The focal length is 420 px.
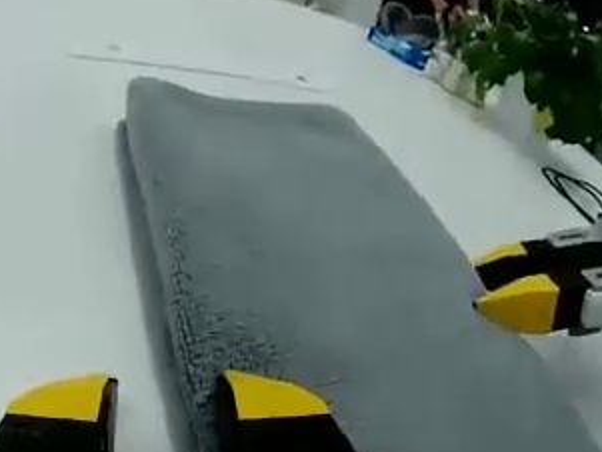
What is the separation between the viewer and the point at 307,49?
0.60 meters

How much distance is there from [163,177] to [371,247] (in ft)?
0.35

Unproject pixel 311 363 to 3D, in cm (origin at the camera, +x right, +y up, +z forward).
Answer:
(0.5, -4.8, 14.7)

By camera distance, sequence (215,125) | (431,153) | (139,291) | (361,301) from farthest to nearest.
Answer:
(431,153), (215,125), (361,301), (139,291)

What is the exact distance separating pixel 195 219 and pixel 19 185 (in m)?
0.09

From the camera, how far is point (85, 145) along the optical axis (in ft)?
0.68

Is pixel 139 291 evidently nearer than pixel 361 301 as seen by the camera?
Yes

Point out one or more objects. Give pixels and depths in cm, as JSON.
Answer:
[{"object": "folded grey terry towel", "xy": [359, 279], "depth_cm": 19.1}]

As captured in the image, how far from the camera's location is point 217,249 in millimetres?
166

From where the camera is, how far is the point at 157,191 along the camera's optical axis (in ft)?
0.58

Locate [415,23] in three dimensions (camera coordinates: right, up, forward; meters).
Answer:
(0.283, 0.439, 0.864)

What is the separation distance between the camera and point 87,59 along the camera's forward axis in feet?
0.98

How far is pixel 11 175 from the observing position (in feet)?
0.55

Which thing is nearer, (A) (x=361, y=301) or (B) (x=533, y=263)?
(A) (x=361, y=301)

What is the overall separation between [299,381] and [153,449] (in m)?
0.05

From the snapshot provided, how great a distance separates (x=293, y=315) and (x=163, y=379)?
54mm

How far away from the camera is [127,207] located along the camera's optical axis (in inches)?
7.39

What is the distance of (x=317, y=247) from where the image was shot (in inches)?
7.68
